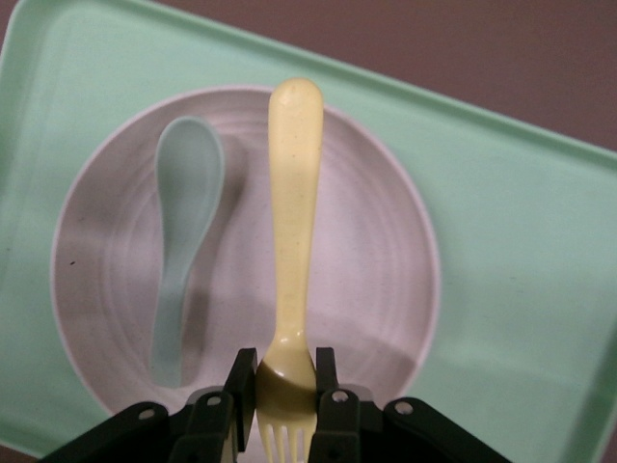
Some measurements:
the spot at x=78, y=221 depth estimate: 19.2 centimeters
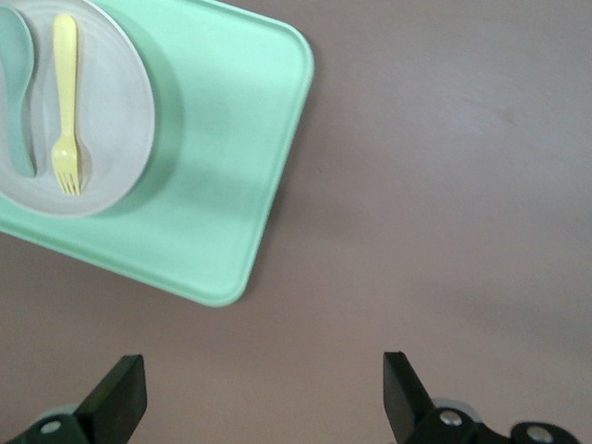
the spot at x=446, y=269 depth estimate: 36.8 centimeters
